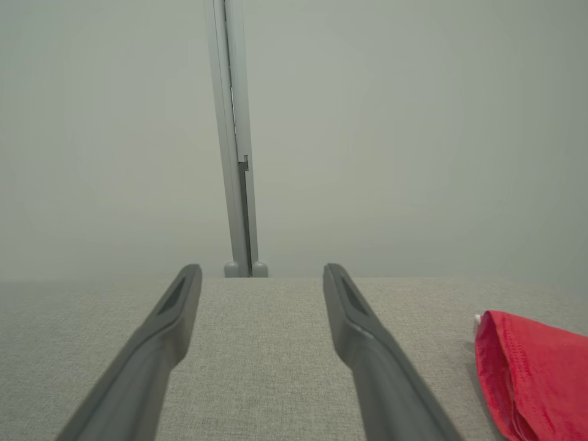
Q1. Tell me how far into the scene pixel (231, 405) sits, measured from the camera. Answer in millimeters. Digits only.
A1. 210

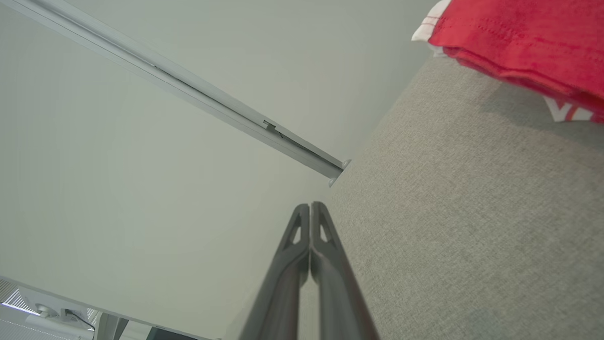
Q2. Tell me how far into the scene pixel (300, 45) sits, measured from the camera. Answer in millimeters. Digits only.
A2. 618

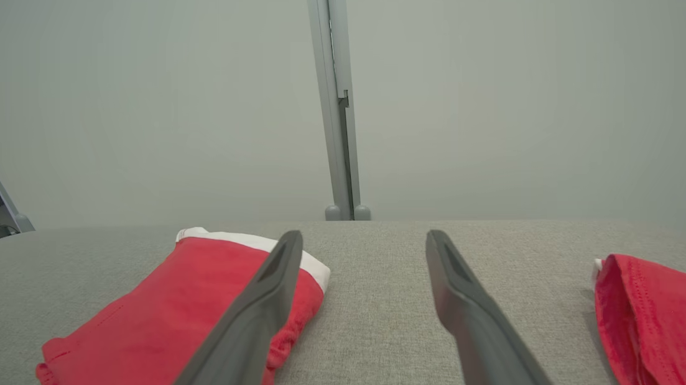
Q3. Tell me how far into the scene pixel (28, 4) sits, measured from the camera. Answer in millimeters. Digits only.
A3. 667

